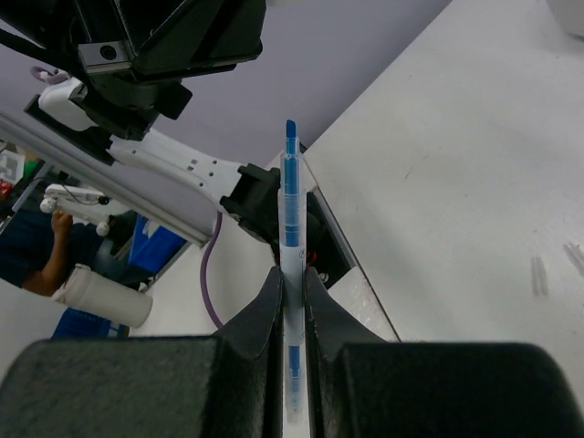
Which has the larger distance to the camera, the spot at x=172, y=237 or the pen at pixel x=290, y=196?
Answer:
The more distant is the spot at x=172, y=237.
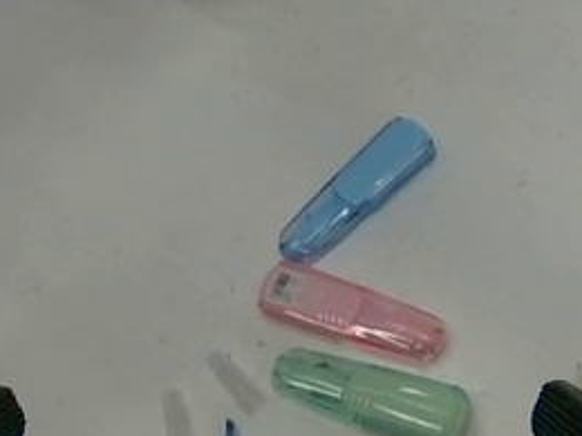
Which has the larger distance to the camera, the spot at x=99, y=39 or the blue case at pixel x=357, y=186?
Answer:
The more distant is the spot at x=99, y=39.
